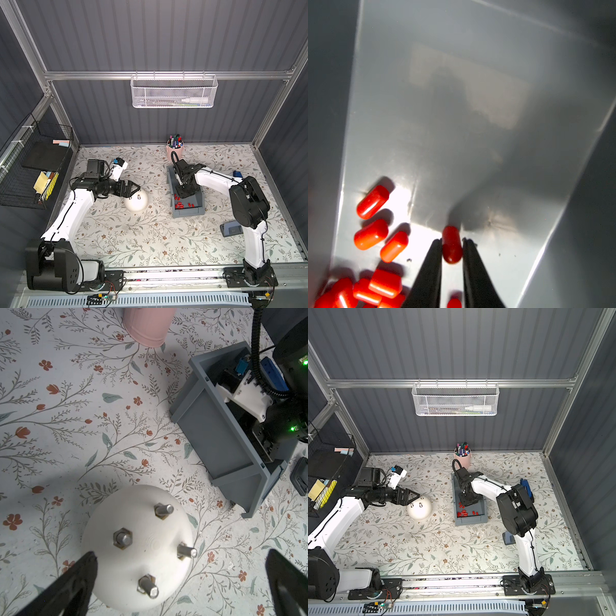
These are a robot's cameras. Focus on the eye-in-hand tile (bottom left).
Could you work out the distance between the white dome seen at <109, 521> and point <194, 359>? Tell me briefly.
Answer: 21.9 cm
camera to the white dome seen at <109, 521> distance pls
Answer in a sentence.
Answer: It's 16.1 cm away.
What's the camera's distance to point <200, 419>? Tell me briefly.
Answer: Somewhere near 28.0 cm.
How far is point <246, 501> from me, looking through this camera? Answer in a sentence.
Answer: That's 27.8 cm.
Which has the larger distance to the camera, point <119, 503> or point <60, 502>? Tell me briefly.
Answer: Farther: point <60, 502>
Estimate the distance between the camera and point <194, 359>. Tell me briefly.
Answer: Maybe 23.3 cm.
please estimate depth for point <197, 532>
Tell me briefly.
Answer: Looks like 28.8 cm.
